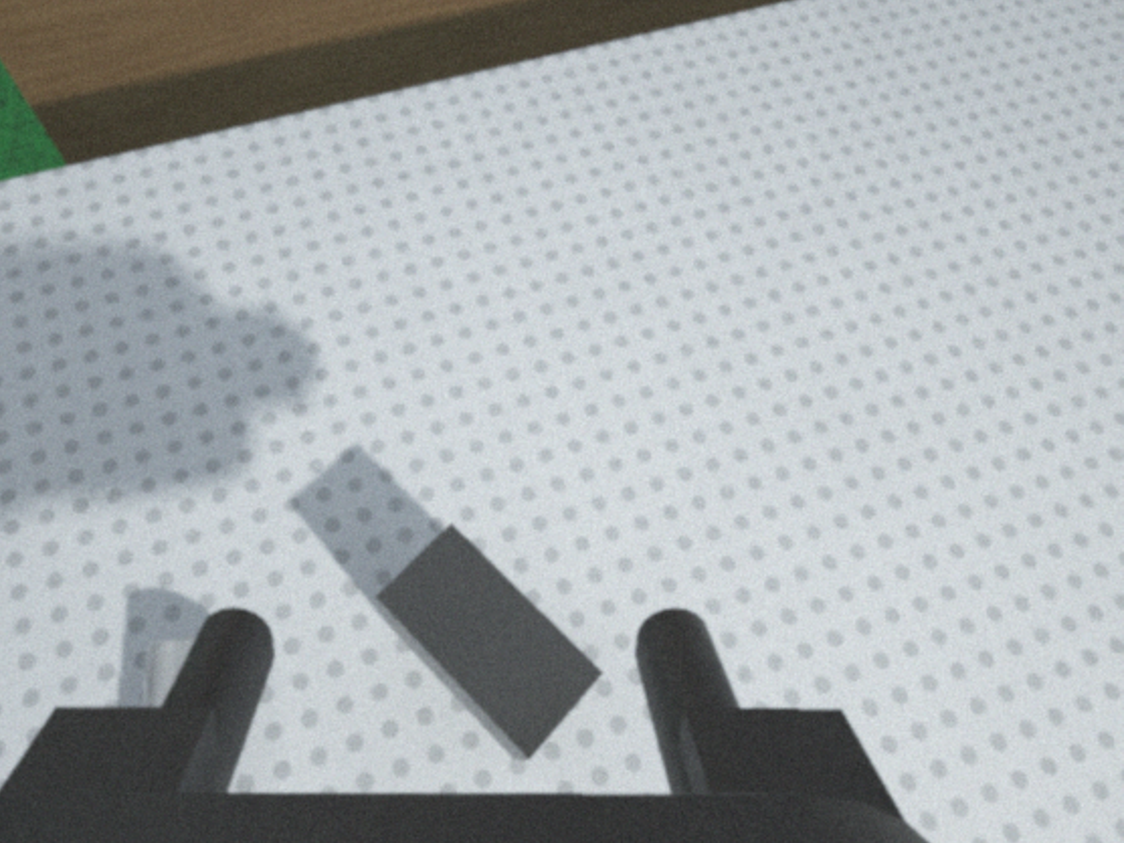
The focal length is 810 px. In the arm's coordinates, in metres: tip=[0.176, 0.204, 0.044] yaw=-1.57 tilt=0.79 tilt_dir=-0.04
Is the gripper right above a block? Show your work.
Block: pixel (488, 643)
Where the gripper would land if lowered vertically: (446, 691)
Gap right in the image ≈ 0.012 m
Gap up in the image ≈ 0.009 m
Image right, in the arm's axes = (cos(yaw), sin(yaw)) = (cos(-1.57), sin(-1.57)) = (0.001, -1.000)
Image up, in the arm's axes = (-sin(yaw), cos(yaw)) = (1.000, 0.001)
Move = gap right × image right + gap up × image up = 0.012 × (0.001, -1.000) + 0.009 × (1.000, 0.001) = (0.009, -0.012) m
New position = tip + move = (0.176, 0.204) + (0.009, -0.012) = (0.185, 0.192) m
Distance to move = √(0.009² + (-0.012)²) = 0.015 m
Lined up (within 0.02 m)? 0.015 < 0.02, so yes
